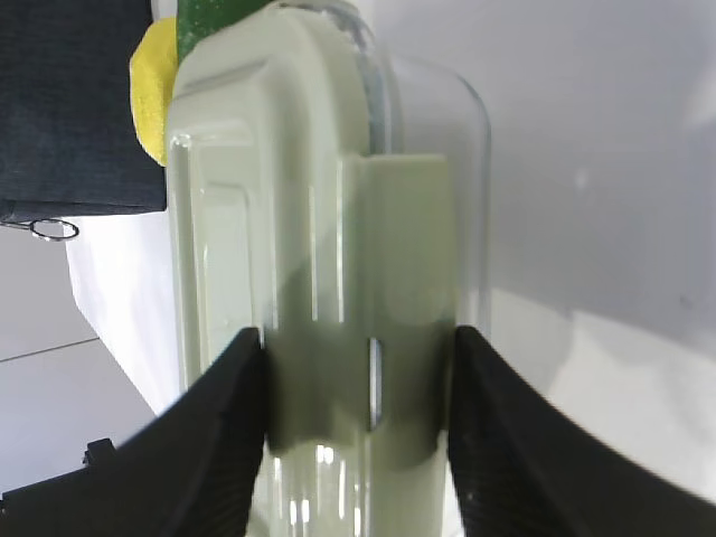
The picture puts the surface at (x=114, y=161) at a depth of 32.6 centimetres.
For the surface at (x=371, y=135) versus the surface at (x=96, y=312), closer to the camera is the surface at (x=371, y=135).
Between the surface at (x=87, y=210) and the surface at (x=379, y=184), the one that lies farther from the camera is the surface at (x=87, y=210).
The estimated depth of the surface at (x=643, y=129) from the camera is 10.6 centimetres.
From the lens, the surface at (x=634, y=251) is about 11.1 centimetres away.
